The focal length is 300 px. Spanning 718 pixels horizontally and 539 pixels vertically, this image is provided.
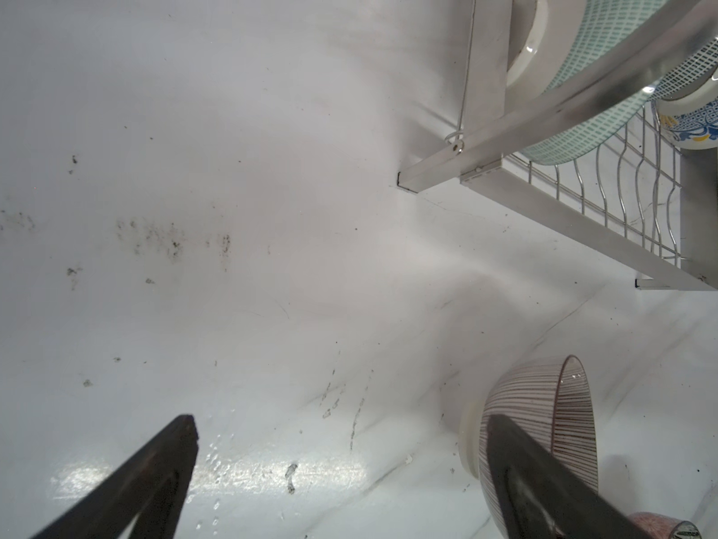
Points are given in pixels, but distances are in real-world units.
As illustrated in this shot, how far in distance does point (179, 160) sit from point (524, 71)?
0.657 ft

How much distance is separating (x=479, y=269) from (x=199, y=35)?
0.251 meters

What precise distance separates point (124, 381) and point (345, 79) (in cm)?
21.3

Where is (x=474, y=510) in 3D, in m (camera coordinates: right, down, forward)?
(0.091, 0.180, 0.252)

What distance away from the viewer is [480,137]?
163 millimetres

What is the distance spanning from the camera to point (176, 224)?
6.06 inches

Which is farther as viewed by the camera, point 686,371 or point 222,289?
point 686,371

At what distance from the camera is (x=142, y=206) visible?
147 mm

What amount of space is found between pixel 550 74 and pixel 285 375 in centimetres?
21.9

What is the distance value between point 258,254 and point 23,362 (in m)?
0.110

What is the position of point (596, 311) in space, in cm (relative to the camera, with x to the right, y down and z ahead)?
(26.7, 4.4, 35.8)

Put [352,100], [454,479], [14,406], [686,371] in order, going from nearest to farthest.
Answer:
[14,406] → [352,100] → [454,479] → [686,371]

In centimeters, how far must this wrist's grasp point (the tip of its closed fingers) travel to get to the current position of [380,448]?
13.4

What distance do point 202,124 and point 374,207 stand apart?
117 mm

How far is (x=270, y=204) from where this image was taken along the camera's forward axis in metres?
0.179

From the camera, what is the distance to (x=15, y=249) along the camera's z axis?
0.123 meters

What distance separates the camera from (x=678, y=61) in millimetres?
112

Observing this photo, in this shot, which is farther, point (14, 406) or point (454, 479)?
point (454, 479)

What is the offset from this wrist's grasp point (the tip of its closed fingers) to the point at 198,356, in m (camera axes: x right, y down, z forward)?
(-0.080, -0.006, 0.062)

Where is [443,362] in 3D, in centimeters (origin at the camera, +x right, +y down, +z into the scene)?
(6.5, 6.8, 24.2)

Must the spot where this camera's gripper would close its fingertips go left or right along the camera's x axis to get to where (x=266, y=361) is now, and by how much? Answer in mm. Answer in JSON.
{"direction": "left", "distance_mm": 48}

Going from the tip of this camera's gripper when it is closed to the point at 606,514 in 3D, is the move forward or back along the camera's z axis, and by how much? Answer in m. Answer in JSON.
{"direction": "back", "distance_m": 0.032}

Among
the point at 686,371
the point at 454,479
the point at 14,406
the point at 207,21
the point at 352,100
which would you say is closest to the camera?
the point at 14,406

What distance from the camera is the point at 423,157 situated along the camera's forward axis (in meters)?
0.239

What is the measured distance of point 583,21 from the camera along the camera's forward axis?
15.8cm

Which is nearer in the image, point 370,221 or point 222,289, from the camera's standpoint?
point 222,289

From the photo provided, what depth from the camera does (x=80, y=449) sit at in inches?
5.18
